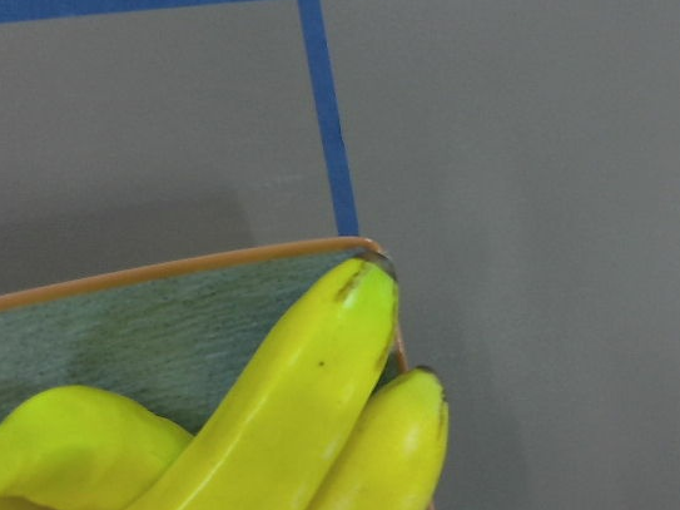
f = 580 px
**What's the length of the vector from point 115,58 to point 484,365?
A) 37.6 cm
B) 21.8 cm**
B

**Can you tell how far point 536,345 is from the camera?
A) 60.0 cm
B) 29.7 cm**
B

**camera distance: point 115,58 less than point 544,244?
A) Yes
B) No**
A

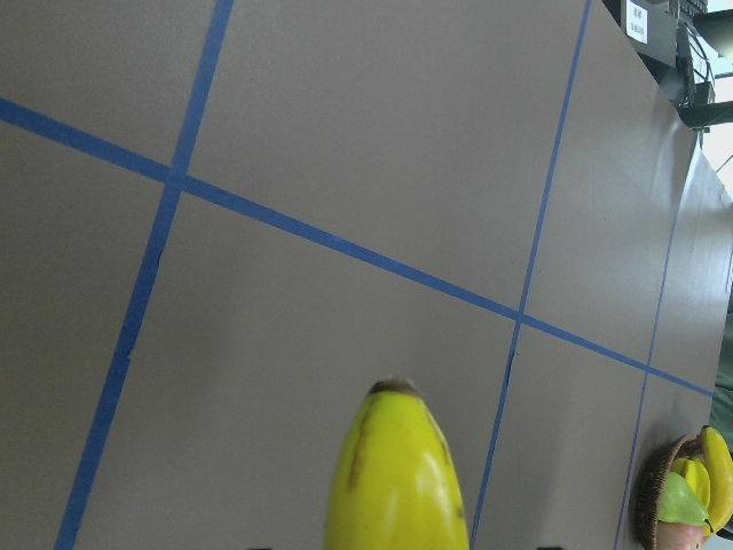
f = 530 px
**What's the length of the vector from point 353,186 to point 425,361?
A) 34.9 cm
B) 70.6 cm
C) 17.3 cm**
C

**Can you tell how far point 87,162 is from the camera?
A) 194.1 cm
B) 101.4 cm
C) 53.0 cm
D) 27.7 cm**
D

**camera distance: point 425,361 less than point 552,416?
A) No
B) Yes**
B

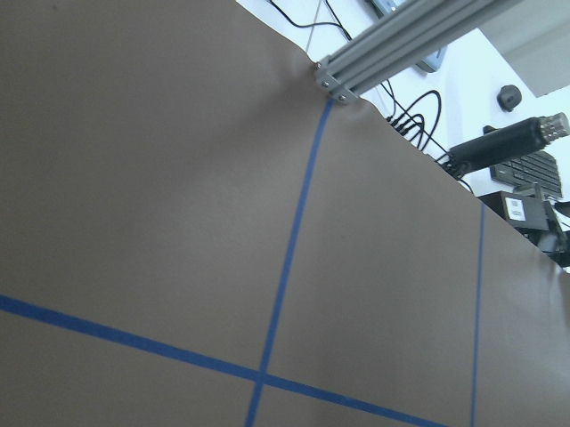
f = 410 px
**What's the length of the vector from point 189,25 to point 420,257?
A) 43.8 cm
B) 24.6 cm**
A

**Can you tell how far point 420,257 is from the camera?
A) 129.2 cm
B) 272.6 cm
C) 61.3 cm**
C

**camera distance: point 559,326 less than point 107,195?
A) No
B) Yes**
A

